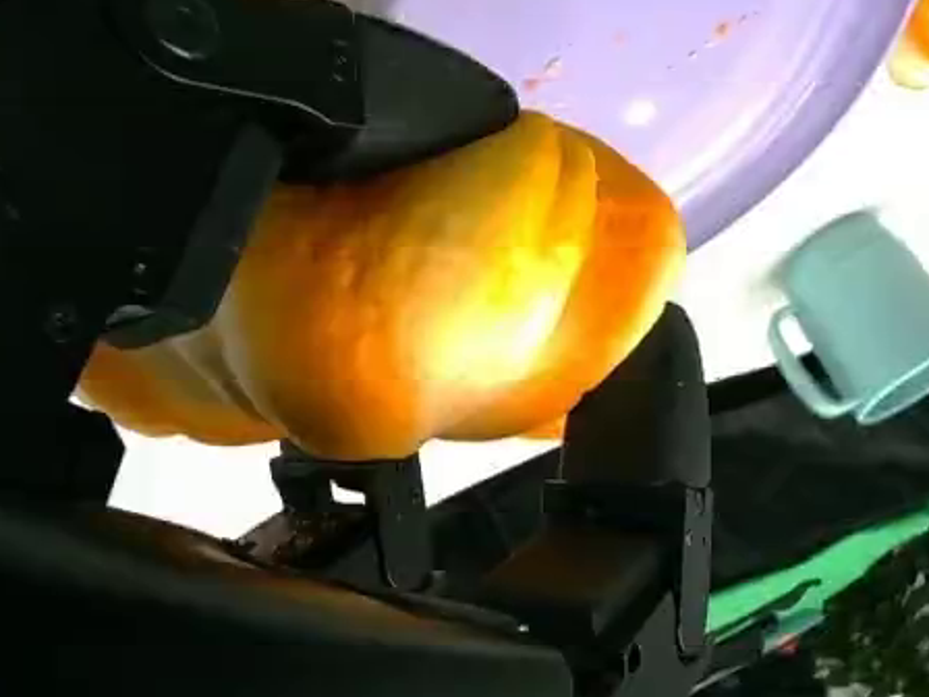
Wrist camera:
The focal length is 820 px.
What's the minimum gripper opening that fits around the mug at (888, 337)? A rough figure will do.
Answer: 9 centimeters.
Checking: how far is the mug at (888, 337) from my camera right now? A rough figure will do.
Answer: 42 centimeters.
